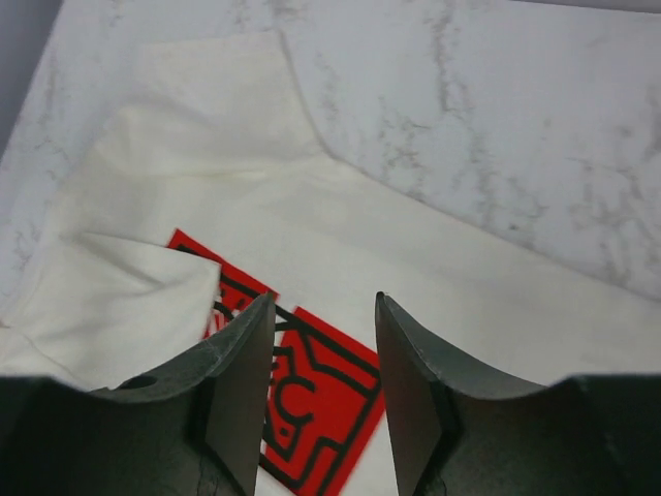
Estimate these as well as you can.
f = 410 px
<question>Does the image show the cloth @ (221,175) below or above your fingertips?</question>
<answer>above</answer>
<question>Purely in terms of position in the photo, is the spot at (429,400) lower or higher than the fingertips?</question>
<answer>lower</answer>
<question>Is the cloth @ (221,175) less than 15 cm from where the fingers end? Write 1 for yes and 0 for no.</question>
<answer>0</answer>
